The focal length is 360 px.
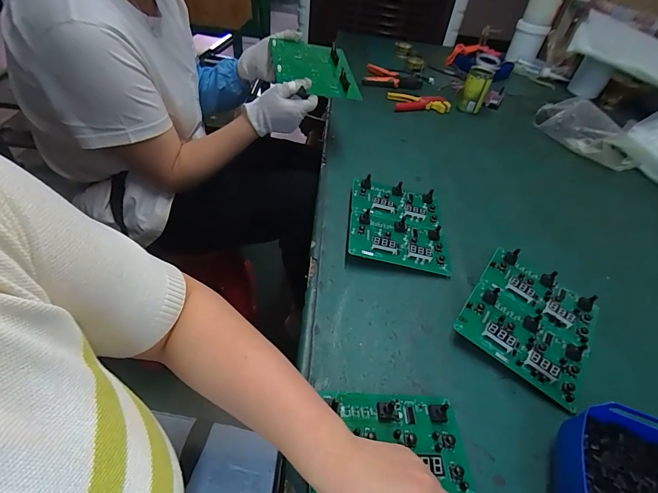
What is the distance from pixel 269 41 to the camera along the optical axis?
0.77 m

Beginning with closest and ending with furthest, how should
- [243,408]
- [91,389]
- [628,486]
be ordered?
[91,389]
[243,408]
[628,486]

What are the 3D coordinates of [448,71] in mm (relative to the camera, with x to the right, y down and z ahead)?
(409, -599, 1237)

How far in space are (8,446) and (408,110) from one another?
103.8cm

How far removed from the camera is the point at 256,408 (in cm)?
30.5

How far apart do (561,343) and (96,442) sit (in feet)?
1.74

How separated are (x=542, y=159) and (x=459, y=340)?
1.947 feet

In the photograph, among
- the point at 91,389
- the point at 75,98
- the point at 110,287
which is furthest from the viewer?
the point at 75,98

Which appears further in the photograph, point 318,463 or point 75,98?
point 75,98

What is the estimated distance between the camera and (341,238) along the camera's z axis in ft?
1.96

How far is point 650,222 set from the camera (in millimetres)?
720

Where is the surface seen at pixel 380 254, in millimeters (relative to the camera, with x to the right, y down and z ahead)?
(79, 13, 561)

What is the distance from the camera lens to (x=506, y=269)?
55.6 centimetres

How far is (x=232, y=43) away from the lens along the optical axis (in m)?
1.97

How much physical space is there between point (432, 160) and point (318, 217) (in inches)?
13.35

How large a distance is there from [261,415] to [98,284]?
16.3 cm

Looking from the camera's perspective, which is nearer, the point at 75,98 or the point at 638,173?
the point at 75,98

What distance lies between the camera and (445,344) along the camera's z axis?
0.48 m

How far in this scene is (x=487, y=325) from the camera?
47.7cm

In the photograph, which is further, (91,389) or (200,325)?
(200,325)

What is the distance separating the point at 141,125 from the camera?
0.60 meters

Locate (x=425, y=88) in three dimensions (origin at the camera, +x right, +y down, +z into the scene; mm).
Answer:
(301, -494, 1134)

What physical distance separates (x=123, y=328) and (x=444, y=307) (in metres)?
0.41
